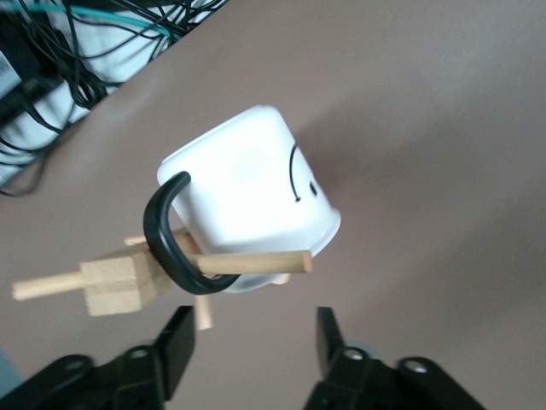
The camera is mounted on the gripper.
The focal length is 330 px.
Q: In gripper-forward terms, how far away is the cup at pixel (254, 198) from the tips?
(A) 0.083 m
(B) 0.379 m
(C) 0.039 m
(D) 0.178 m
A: (C)
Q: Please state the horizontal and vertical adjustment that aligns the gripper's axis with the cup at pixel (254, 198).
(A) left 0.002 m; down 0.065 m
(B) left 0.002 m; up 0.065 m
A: (B)
